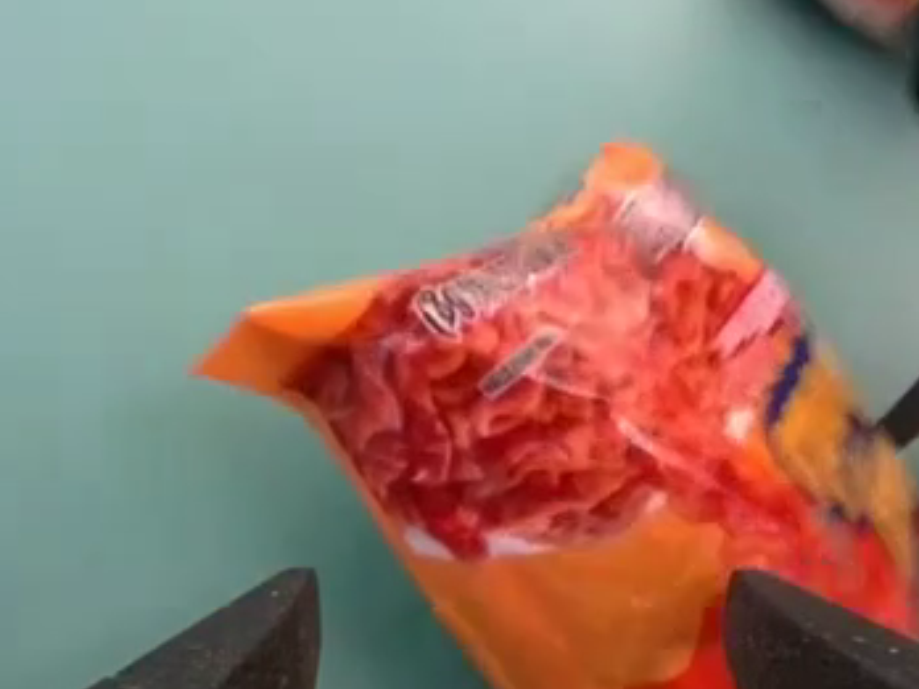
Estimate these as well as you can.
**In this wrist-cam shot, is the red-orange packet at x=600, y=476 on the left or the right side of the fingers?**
The red-orange packet at x=600, y=476? right.

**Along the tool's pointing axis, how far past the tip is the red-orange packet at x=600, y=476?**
Approximately 1.2 cm.

